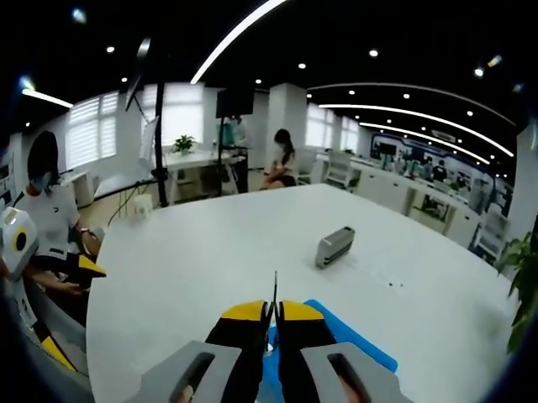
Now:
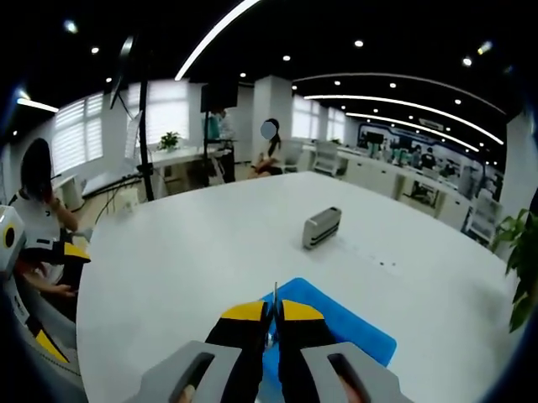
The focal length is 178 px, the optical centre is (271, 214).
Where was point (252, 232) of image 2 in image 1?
[266, 248]
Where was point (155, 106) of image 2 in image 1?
[171, 108]
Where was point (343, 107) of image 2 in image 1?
[357, 117]
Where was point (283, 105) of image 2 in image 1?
[298, 113]
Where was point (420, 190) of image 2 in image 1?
[431, 203]
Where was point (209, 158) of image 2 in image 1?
[223, 164]
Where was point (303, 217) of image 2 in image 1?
[317, 236]
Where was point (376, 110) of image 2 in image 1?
[389, 120]
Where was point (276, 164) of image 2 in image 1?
[289, 172]
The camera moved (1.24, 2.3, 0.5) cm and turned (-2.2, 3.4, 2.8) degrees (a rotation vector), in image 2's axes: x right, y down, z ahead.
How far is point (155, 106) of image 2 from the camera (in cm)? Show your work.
In image 1: (171, 108)
Lens distortion: too large to triangulate
Depth by eye ≈ 301.8 cm
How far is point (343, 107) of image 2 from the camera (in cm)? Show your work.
In image 1: (357, 117)
Lens distortion: too large to triangulate
Depth by eye ≈ 535.1 cm
